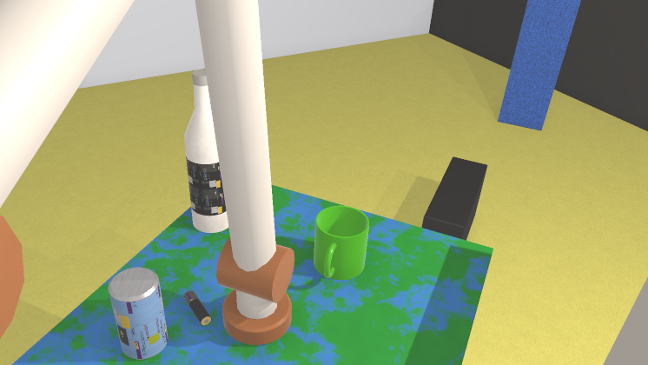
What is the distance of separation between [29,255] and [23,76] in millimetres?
2021

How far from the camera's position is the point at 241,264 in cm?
74.3

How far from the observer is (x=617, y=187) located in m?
2.624

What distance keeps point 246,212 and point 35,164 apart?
224.4 cm

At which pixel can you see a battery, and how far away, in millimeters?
[197, 308], 835 millimeters

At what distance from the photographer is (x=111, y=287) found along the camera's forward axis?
718 millimetres

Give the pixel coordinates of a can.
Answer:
(138, 312)

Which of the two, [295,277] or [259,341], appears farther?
[295,277]

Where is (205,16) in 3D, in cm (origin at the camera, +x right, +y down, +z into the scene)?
(-11.4, -15.8, 52.2)

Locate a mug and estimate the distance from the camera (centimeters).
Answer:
(340, 248), 89.3 centimeters

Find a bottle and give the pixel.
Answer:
(204,162)

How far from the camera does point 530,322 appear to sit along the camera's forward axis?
1.856m

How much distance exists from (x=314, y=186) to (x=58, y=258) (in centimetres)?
109.4

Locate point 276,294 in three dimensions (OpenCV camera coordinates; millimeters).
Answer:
(-67, 157, 763)

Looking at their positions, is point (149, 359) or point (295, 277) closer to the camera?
point (149, 359)

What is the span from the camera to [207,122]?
0.915 meters

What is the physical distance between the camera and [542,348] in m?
1.766

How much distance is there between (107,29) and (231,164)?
0.335m

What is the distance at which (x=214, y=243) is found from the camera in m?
0.994

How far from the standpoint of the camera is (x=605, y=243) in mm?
2248
